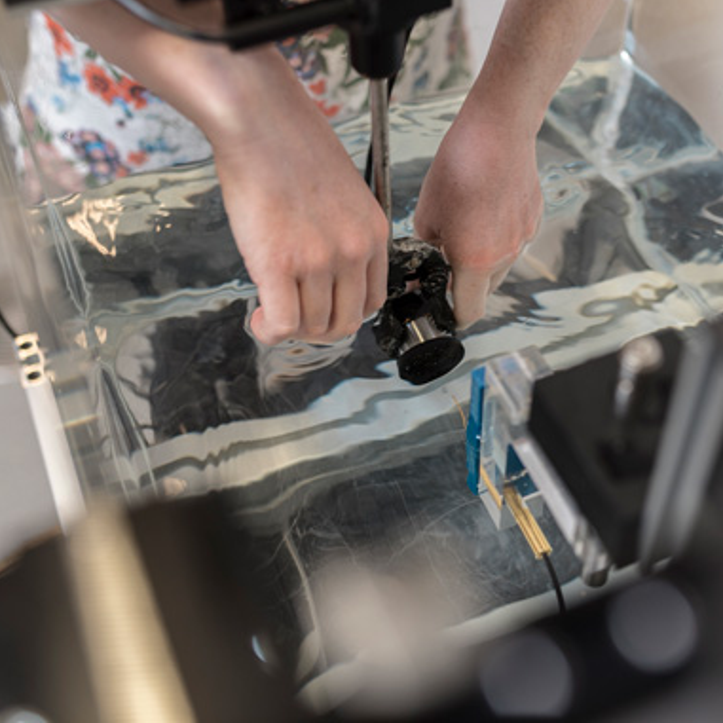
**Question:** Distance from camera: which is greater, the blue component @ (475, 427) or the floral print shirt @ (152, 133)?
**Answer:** Ranking the blue component @ (475, 427) and the floral print shirt @ (152, 133) by depth, the farther comes out as the floral print shirt.

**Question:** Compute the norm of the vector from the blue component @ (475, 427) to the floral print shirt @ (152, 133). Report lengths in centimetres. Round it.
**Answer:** The segment joining the blue component @ (475, 427) and the floral print shirt @ (152, 133) has a length of 34 cm.

